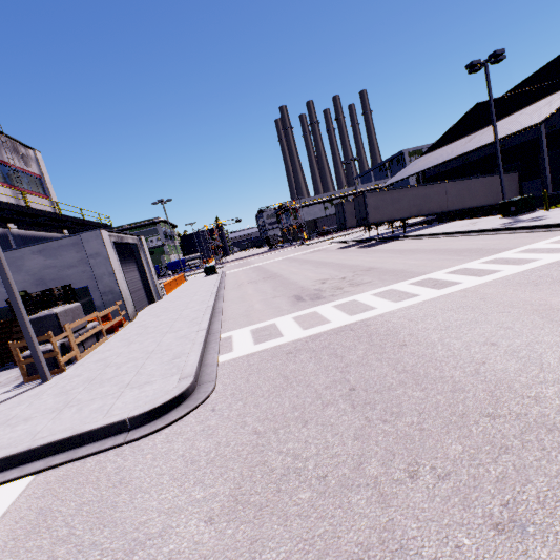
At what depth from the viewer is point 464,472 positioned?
10.3 feet

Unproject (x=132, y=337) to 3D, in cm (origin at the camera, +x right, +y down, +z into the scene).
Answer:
(-570, 228, 1321)

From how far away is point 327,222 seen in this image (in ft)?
246

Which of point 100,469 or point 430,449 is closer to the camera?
point 430,449

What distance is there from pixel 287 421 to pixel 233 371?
2.86 meters

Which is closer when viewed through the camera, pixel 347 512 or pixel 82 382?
pixel 347 512

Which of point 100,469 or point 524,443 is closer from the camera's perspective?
point 524,443

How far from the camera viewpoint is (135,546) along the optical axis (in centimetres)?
334

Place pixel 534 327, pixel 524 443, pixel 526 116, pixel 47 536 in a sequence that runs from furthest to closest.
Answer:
pixel 526 116 > pixel 534 327 > pixel 47 536 > pixel 524 443

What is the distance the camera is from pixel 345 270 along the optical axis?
1837cm

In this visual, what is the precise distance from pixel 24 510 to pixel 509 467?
19.2 ft

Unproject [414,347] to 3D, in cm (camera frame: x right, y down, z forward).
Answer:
(257, 129, 627)

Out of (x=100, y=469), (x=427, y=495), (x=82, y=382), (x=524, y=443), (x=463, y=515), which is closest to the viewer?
(x=463, y=515)

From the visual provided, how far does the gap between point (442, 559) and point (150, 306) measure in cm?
2286

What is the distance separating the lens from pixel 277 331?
9788 millimetres

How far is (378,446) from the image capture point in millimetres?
3841

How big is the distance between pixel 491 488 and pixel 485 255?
11.9 metres

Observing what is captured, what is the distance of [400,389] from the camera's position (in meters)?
4.93

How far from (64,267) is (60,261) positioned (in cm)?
35

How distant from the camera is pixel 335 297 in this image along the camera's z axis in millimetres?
12240

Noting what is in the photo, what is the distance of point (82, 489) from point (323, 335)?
18.1 ft

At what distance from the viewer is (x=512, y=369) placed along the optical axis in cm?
467

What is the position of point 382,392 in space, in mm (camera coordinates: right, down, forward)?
(1563, 1712, 4978)
